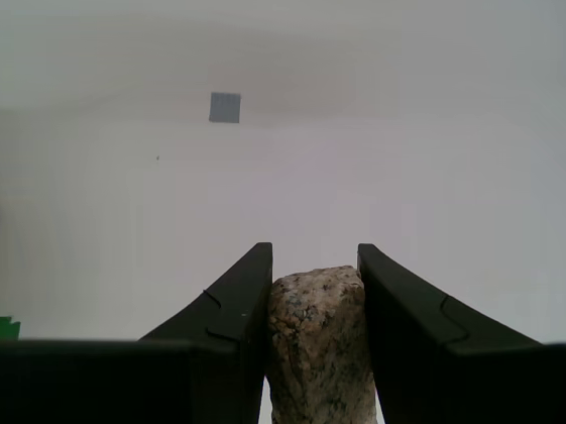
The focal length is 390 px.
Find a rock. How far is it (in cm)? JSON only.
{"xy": [318, 368], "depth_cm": 7.8}
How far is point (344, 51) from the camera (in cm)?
34.4
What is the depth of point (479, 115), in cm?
34.4
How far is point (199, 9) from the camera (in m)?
0.340
